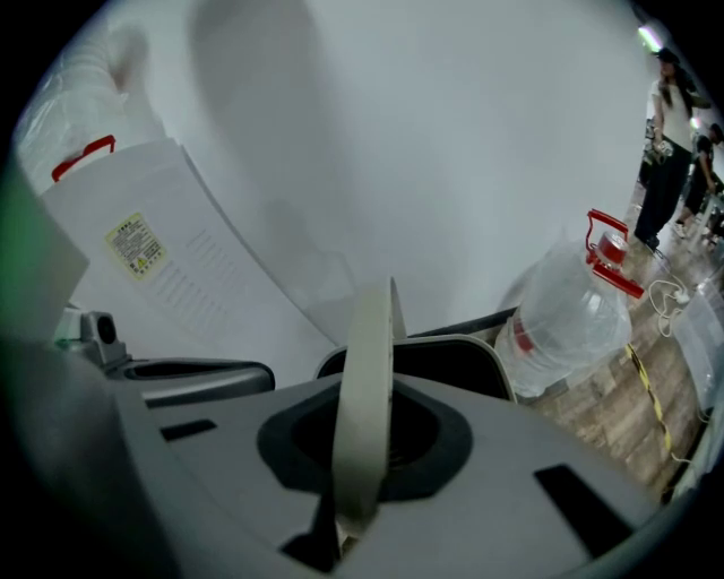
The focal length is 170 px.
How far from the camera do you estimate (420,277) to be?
0.390 metres

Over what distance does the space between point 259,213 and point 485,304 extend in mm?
646

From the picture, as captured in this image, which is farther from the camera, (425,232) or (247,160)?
(425,232)

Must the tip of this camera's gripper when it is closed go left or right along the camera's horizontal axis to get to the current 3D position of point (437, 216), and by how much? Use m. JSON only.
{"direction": "right", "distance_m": 0.137}

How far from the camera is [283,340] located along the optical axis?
1.151 ft

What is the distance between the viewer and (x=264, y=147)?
0.184 metres

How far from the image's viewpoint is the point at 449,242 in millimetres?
323

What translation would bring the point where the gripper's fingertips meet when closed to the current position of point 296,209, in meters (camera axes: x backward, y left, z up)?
(-0.153, 0.109, 0.186)

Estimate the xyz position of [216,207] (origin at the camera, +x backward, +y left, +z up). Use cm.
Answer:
(-22.4, 26.1, 14.2)

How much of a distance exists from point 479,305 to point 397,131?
1.697 ft

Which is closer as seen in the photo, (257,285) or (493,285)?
(257,285)

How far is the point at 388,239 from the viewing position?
31.4cm

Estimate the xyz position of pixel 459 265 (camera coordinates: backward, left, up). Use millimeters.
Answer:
(-366, -219, 55)

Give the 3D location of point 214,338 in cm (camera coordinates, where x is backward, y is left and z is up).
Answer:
(-19.9, 22.6, -7.5)

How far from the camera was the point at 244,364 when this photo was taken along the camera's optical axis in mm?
87

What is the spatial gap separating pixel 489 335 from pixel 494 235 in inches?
17.59

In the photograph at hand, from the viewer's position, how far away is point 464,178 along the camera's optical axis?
0.761 feet

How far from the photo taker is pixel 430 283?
1.331ft

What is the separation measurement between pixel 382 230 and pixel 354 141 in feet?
0.498

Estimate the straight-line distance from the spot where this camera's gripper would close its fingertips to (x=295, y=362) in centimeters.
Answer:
33.1

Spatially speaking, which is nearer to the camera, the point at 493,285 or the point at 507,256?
the point at 507,256

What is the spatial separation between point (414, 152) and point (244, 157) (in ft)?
0.840

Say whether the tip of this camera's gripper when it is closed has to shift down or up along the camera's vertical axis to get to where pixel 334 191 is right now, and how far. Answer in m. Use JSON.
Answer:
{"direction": "up", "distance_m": 0.206}

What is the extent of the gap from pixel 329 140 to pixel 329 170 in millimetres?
43

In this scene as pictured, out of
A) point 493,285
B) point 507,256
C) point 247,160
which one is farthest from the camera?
point 493,285

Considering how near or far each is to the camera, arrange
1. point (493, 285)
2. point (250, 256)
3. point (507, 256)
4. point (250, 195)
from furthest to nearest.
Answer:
point (493, 285) > point (507, 256) > point (250, 256) > point (250, 195)

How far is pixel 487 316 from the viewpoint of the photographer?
21.04 inches
